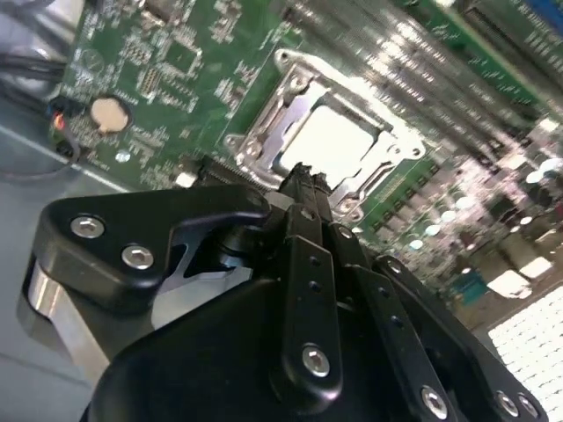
Estimate the distance between the camera and the surface at x=396, y=151. Give it in cm. Number only.
20.2
Range to the surface at x=404, y=141? Give it in cm. Number only.
20.1
Which object has the greater depth, the surface at x=450, y=158 or the surface at x=376, y=327?
surface at x=450, y=158
Distance of the surface at x=509, y=323 from the lens? Give it in cm. Number only.
22.7
The surface at x=67, y=25 — depth? Give it in cm. Number only.
19.0
